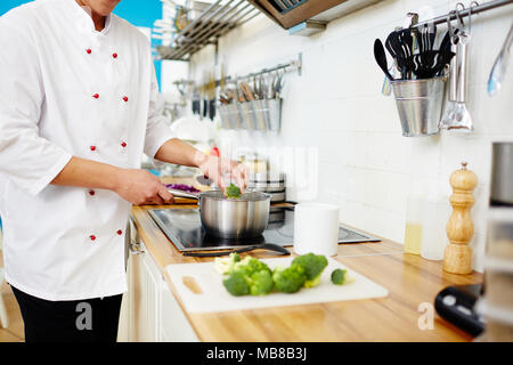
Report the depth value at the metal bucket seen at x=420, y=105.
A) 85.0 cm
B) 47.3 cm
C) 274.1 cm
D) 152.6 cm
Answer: D)
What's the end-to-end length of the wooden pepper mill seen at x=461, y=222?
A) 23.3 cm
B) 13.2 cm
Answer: A)
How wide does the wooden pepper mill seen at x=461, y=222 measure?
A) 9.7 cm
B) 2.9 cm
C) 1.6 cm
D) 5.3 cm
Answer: D)
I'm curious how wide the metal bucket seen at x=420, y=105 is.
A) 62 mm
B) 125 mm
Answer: B)
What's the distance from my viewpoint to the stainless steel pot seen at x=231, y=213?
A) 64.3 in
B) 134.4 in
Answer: A)
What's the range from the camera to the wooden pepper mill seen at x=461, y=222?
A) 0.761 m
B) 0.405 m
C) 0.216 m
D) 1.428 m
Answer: D)
